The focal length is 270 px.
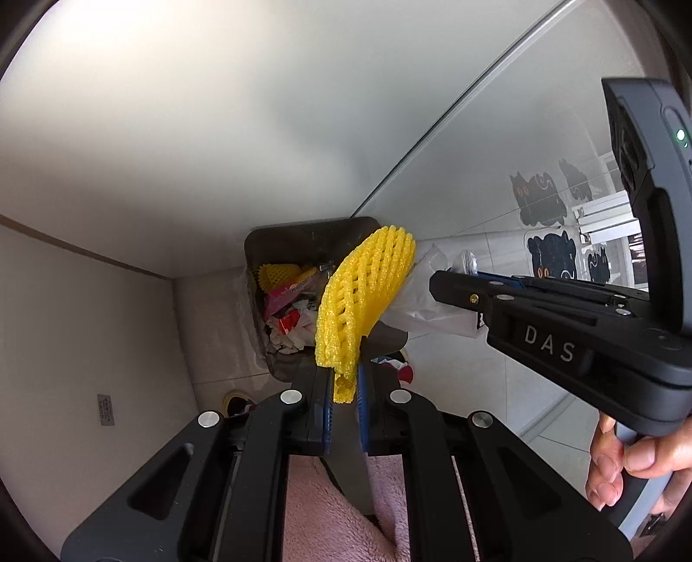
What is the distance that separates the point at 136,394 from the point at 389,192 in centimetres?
46.7

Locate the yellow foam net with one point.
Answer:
(363, 294)

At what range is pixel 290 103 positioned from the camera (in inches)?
4.80

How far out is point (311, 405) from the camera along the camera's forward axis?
7.5 cm

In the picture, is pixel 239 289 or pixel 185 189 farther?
pixel 239 289

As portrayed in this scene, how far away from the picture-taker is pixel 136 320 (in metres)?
0.344

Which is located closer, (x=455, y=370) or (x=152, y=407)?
(x=152, y=407)

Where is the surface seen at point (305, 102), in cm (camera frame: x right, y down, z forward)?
(-2.3, -9.8, 12.4)

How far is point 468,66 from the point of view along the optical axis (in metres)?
0.098

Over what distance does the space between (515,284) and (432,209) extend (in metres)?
0.315

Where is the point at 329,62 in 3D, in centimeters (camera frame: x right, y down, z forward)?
(-0.8, -10.2, 9.5)

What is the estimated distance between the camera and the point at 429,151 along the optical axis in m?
0.203

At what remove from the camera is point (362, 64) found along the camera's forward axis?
0.099 m

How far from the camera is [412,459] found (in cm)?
5.1

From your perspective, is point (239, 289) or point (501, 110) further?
point (239, 289)

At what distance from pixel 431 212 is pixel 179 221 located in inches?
14.58

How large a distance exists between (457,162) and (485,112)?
3.46 inches

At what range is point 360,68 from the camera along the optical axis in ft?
0.334
